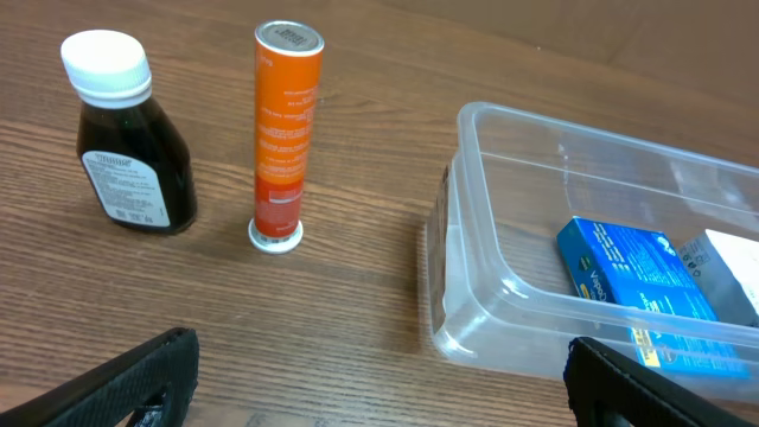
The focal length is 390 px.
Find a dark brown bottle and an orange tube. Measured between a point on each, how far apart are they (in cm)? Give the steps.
Dark brown bottle: at (133, 152), depth ≈ 18.3 cm
Orange tube: at (288, 43), depth ≈ 15.0 cm
Difference across the image ≈ 9.0 cm
Depth difference = 18.3 − 15.0 = 3.3 cm
Total distance = √(difference across the image² + depth difference²) = √(9.0² + 3.3²) = 9.6 cm
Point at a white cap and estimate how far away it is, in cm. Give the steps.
Position in the image: (103, 57)
Edges: (96, 30), (118, 108)
Apparent size = √((118 − 96)² + (108 − 30)²) = 81 px
Actual size ≈ 3.4 cm
Distance from the camera = focal length × actual size / apparent size = 390 × 3.4 / 81 = 16.4 cm
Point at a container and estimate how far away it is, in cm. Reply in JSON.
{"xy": [541, 170], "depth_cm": 25.7}
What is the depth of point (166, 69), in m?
0.33
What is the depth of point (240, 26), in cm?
40.6
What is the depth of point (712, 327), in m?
0.17
